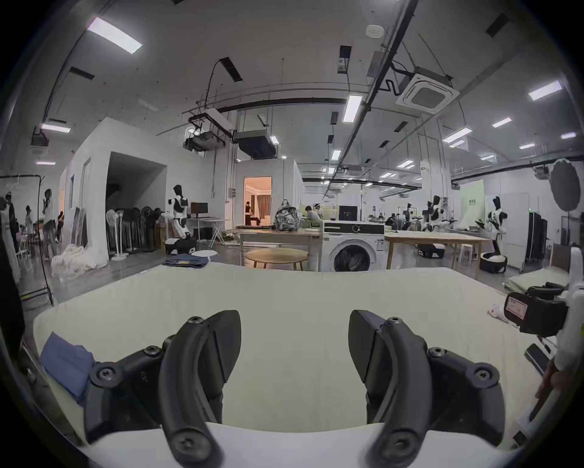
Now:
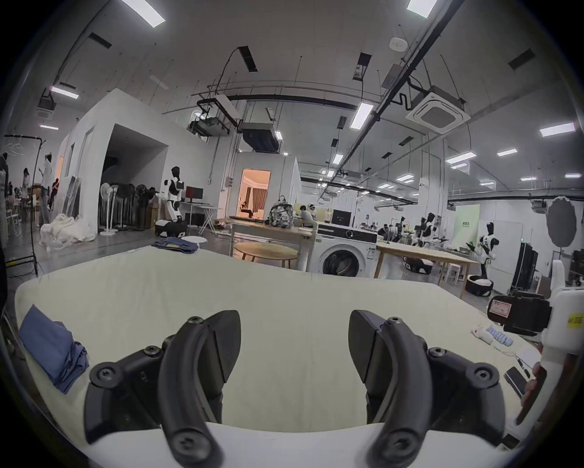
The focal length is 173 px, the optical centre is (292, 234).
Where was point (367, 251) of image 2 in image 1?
[376, 243]
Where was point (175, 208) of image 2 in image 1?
[182, 225]
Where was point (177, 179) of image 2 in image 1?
[180, 197]
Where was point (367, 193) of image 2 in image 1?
[370, 184]
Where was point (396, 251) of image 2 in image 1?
[405, 239]
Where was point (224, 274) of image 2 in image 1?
[235, 284]
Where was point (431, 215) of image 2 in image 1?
[436, 197]
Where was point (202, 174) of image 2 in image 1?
[204, 188]
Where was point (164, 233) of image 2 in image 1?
[175, 251]
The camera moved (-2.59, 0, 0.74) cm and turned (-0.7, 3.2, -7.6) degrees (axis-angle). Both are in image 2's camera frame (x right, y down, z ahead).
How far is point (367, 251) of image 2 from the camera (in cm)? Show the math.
In image 1: (376, 243)
Lens distortion: too large to triangulate
Depth by eye: about 151.4 cm
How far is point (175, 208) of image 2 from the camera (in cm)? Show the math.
In image 1: (182, 225)
Lens distortion: too large to triangulate
Depth by eye: about 321.9 cm
